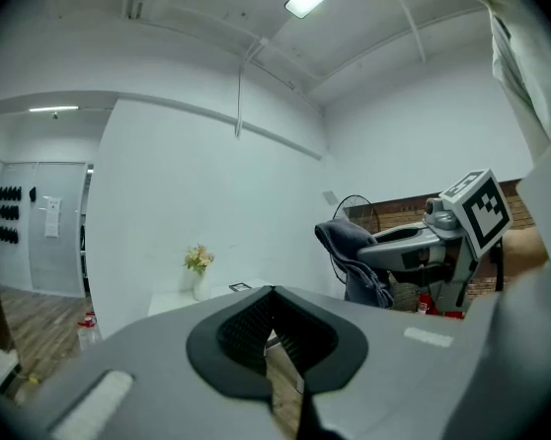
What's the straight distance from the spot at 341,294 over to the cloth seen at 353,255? 234 centimetres.
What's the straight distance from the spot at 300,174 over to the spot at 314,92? 147 centimetres.
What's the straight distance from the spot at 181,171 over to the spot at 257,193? 64 centimetres.
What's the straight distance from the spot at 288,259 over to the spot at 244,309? 143 centimetres.
